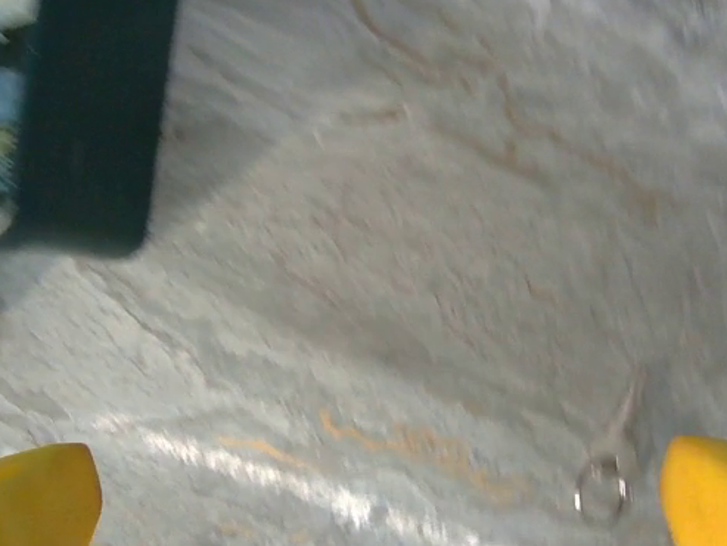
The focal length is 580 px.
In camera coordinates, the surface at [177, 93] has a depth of 23 cm.
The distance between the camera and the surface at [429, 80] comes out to 21 cm.
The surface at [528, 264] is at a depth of 20 cm.
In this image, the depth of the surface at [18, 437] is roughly 23 cm.
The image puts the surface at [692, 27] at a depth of 20 cm.
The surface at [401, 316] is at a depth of 21 cm.
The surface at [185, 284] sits 22 cm from the camera.
